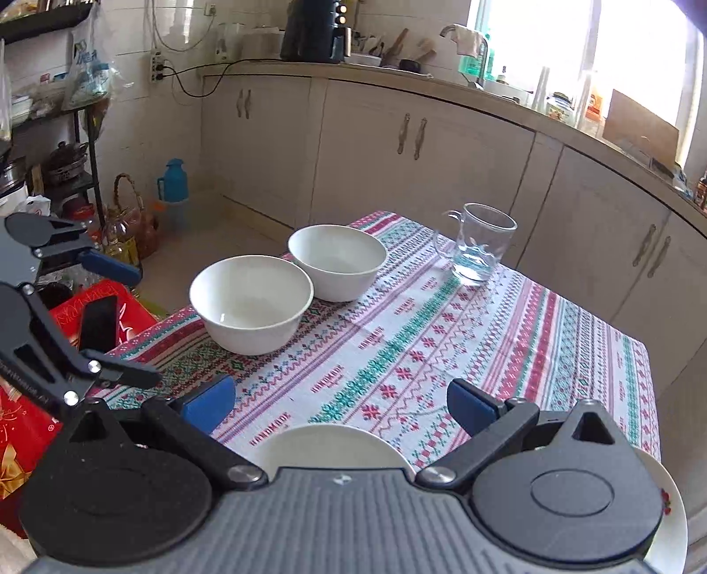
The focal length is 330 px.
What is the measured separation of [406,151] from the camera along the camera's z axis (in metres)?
0.983

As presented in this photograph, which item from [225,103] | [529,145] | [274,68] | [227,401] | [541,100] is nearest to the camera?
[227,401]

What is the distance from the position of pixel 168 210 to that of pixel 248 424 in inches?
57.79

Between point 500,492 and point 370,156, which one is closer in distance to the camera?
point 500,492

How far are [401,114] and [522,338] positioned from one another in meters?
0.864

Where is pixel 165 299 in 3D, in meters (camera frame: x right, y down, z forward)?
(-0.669, -0.015, 1.129)

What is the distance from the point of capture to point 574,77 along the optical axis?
82.0 cm

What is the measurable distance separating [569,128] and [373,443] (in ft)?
2.968

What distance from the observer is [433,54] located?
3.675 feet

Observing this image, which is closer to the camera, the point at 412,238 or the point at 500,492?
the point at 500,492

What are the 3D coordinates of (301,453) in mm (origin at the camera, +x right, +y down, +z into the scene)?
(-25, 94, 191)

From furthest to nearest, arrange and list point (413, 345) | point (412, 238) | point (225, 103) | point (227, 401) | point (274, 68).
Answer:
1. point (225, 103)
2. point (274, 68)
3. point (412, 238)
4. point (413, 345)
5. point (227, 401)

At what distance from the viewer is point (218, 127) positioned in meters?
1.441

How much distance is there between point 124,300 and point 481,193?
0.971 meters

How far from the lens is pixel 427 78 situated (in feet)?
2.595

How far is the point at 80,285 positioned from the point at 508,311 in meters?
1.211

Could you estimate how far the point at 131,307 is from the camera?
498 millimetres

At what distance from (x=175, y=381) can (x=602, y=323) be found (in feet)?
1.952

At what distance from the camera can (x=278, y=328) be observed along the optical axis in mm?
256

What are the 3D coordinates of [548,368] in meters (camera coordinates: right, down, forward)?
(0.241, 0.076, 0.325)

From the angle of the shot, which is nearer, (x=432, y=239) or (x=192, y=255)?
(x=432, y=239)

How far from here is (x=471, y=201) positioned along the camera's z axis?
934 millimetres

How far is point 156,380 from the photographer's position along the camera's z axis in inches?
7.25
